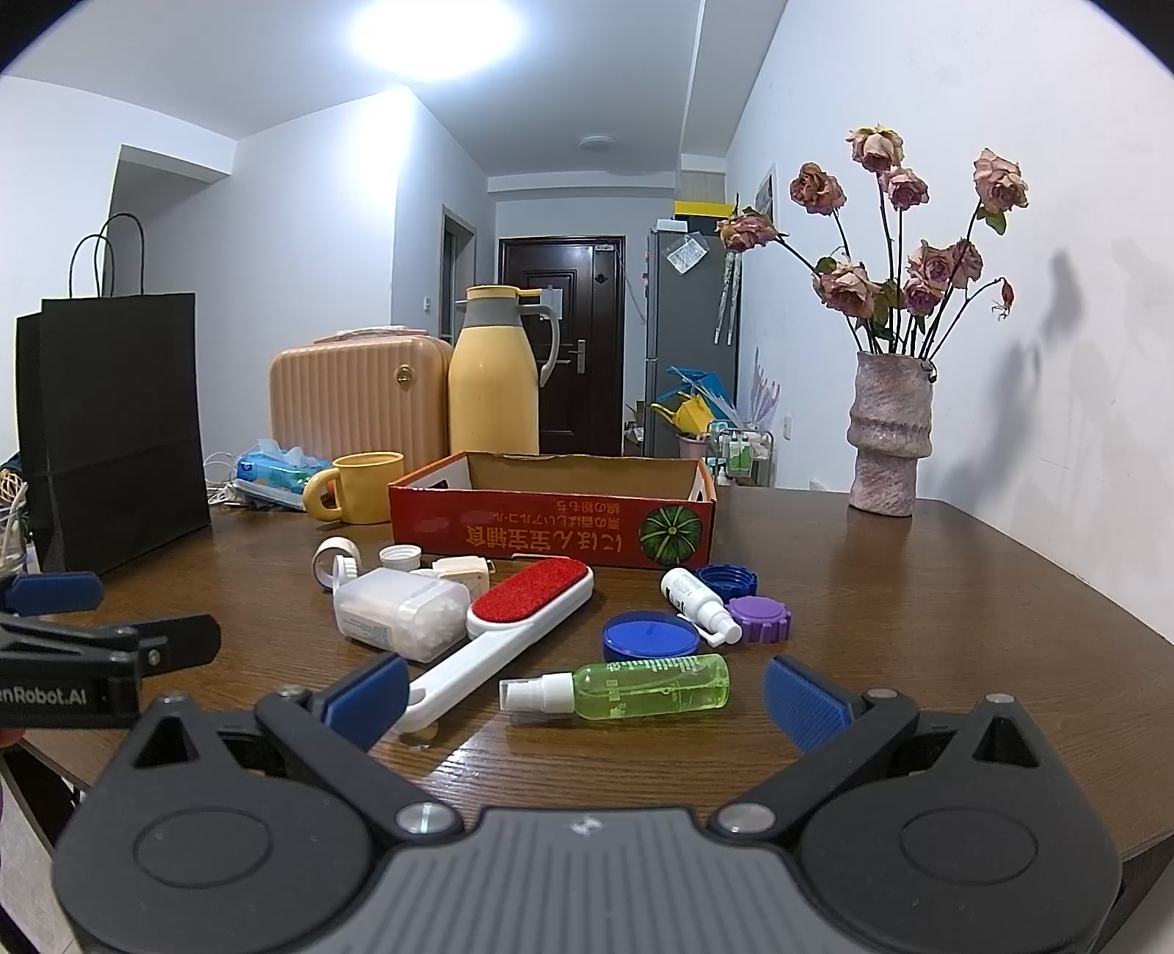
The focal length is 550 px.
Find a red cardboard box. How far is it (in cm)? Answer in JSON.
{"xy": [605, 511], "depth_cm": 50.2}
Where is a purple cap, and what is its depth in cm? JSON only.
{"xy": [764, 621], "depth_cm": 38.0}
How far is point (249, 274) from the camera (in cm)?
268.9
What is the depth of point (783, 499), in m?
0.786
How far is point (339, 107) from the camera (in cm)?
235.5
